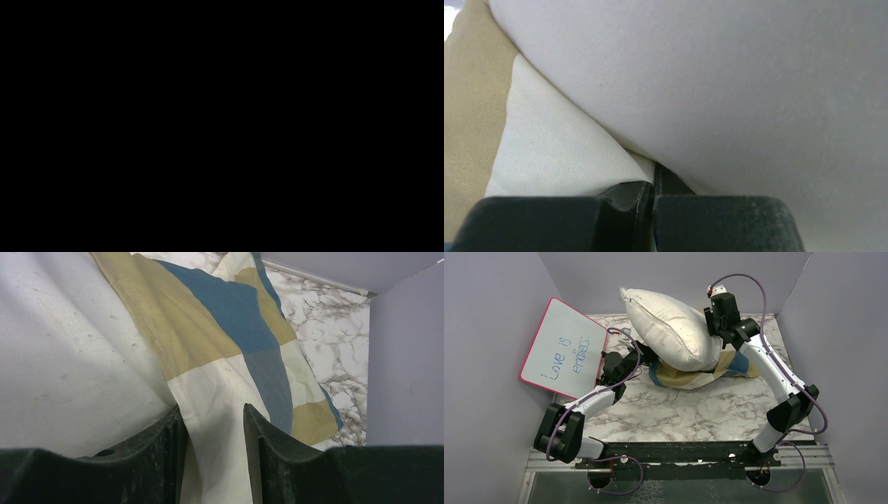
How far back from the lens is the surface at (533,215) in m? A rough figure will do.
Roughly 0.03m
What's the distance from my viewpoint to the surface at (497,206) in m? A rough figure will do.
Roughly 0.03m
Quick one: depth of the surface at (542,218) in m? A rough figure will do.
Roughly 0.03m
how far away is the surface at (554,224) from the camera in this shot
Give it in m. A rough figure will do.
Roughly 0.03m
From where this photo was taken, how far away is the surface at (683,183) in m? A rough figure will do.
Roughly 0.09m
